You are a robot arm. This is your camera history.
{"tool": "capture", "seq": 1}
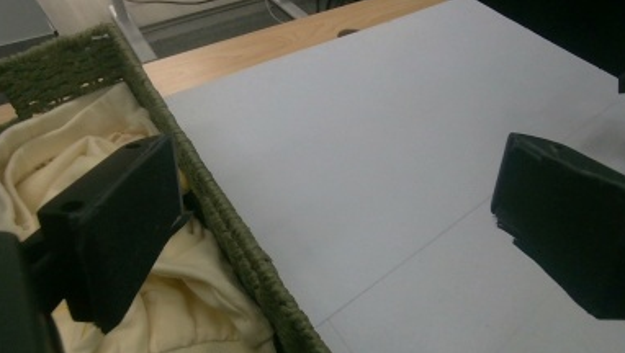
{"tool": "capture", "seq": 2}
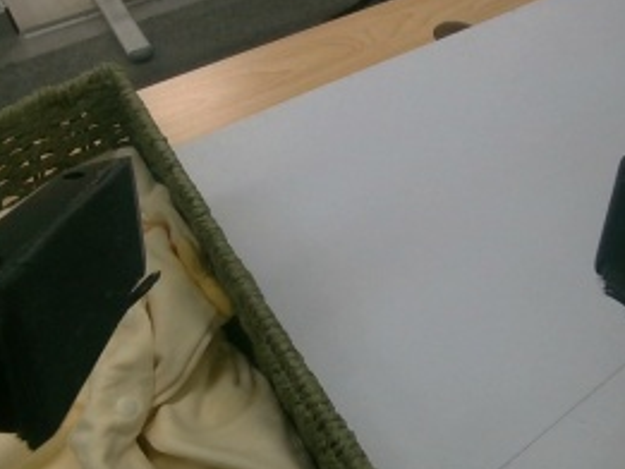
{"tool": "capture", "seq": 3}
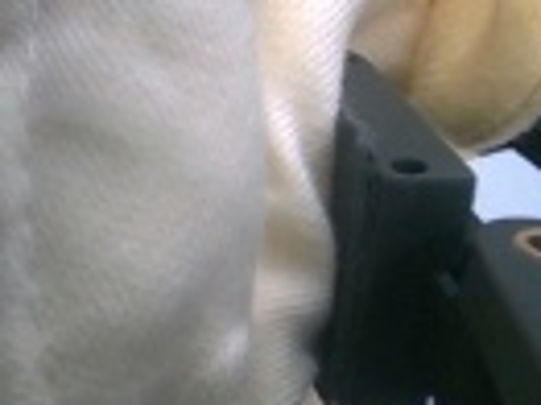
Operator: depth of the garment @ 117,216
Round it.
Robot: 0.08 metres
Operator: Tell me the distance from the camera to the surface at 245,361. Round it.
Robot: 0.09 metres
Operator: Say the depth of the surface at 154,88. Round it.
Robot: 0.08 metres
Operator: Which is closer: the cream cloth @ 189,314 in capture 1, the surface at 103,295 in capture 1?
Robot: the surface at 103,295 in capture 1
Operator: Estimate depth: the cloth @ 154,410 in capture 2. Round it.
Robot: 0.24 metres
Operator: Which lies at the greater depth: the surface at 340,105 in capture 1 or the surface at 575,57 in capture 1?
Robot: the surface at 575,57 in capture 1
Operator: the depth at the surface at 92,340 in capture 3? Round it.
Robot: 0.08 metres
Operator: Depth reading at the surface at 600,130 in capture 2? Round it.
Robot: 0.41 metres
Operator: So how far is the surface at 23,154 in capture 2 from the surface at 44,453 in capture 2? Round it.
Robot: 0.14 metres
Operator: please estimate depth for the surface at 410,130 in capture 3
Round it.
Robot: 0.09 metres
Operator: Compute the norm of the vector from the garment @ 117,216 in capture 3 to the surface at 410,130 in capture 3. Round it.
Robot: 0.03 metres
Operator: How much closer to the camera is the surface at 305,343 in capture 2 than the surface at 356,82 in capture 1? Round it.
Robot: 0.14 metres
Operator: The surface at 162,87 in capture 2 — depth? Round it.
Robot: 0.46 metres
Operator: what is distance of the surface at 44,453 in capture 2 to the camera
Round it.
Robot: 0.24 metres
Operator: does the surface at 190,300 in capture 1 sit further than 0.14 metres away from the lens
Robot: yes
